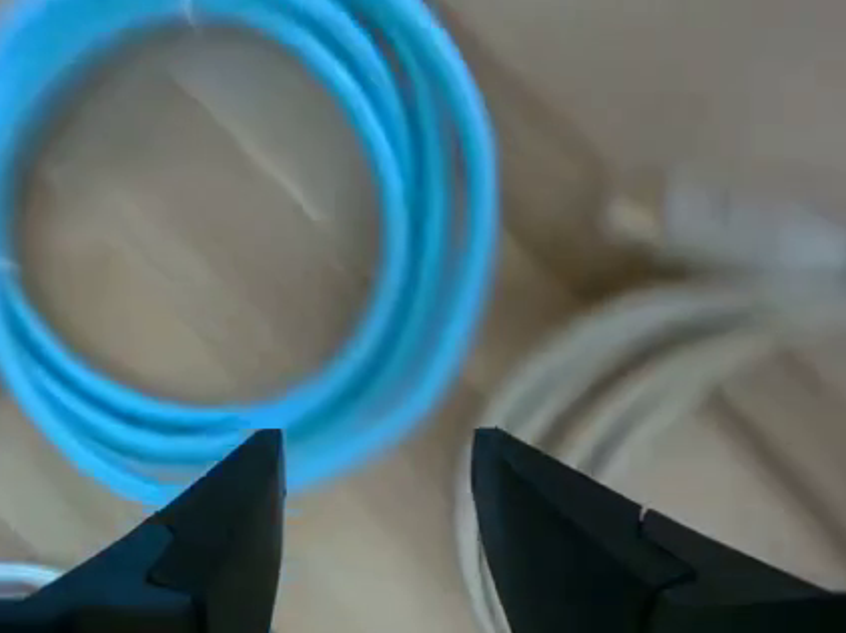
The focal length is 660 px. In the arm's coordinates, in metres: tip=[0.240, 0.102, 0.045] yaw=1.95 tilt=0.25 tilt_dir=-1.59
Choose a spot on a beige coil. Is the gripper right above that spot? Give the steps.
Beige coil: at (698, 357)
Going straight down, the gripper lands at: (423, 378)
Gap right in the picture ≈ 0.063 m
Gap up in the picture ≈ 0.006 m
Picture right, in the arm's axes = (cos(yaw), sin(yaw)) = (cos(1.95), sin(1.95)) = (-0.370, 0.929)
Picture up, in the arm's axes = (-sin(yaw), cos(yaw)) = (-0.929, -0.370)
Move = gap right * picture right + gap up * picture up = 0.063 * (-0.370, 0.929) + 0.006 * (-0.929, -0.370) = (-0.029, 0.056) m
New position = tip + move = (0.240, 0.102) + (-0.029, 0.056) = (0.211, 0.158) m
Length of the move = sqrt((-0.029)^2 + 0.056^2) = 0.063 m
Lined up (within 0.02 m)? 0.063 >= 0.02, so no
